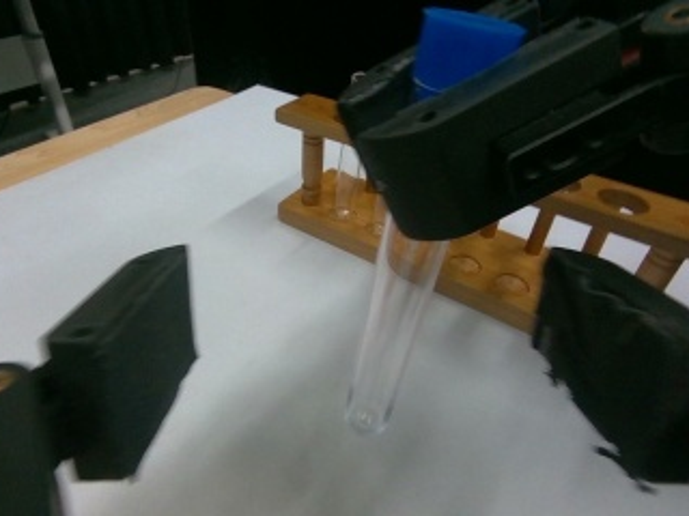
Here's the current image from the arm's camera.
Q1. Estimate the distance from the camera to the turned wooden rack at 511,259. In inches, please. Digits only.
A1. 11.9

Q2. Distance of the spot at pixel 634,267 relative to the spot at pixel 265,213, in inches? Digits only.
A2. 10.2

Q3. From where this photo was taken, how far away is the spot at pixel 500,35, in inches? Digits only.
A3. 3.1

Q4. please estimate depth for the spot at pixel 313,138
In inches, please. Digits only.
A4. 11.8

